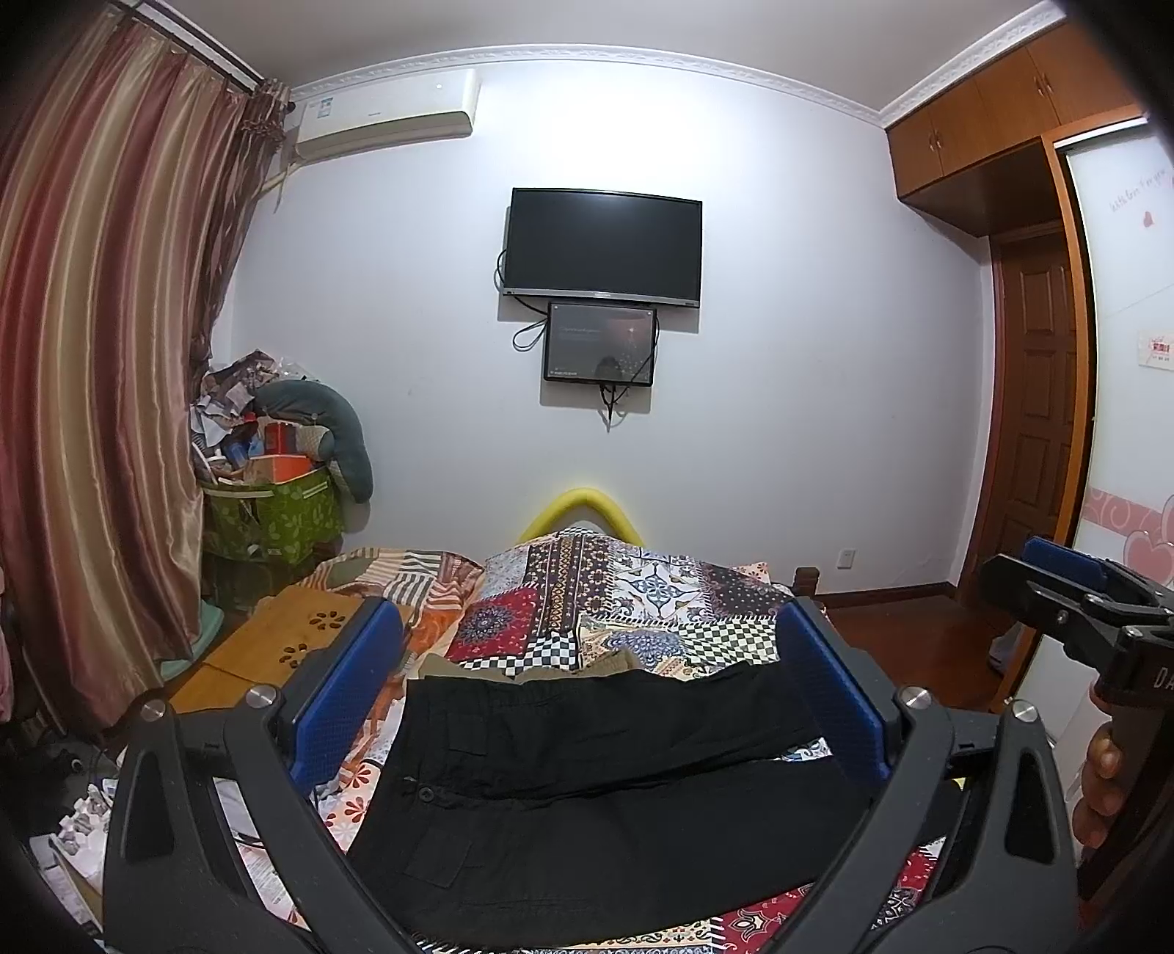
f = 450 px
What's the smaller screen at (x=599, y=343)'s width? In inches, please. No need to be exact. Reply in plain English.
The real width of the smaller screen at (x=599, y=343) is roughly 16 in.
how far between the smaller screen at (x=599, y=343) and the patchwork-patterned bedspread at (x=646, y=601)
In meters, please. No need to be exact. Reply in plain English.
The real-world distance between the smaller screen at (x=599, y=343) and the patchwork-patterned bedspread at (x=646, y=601) is approximately 1.02 m.
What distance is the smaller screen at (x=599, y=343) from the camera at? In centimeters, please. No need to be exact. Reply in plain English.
The smaller screen at (x=599, y=343) appears at a camera distance of 158 cm.
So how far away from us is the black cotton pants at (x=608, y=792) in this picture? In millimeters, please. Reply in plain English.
The camera sees the black cotton pants at (x=608, y=792) at a depth of 385 mm.
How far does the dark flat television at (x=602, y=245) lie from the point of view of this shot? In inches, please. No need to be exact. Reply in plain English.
The z-distance from the camera to the dark flat television at (x=602, y=245) is 59 in.
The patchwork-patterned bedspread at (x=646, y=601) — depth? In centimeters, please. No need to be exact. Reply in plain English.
From where the picture was taken, the patchwork-patterned bedspread at (x=646, y=601) is about 86 cm away.
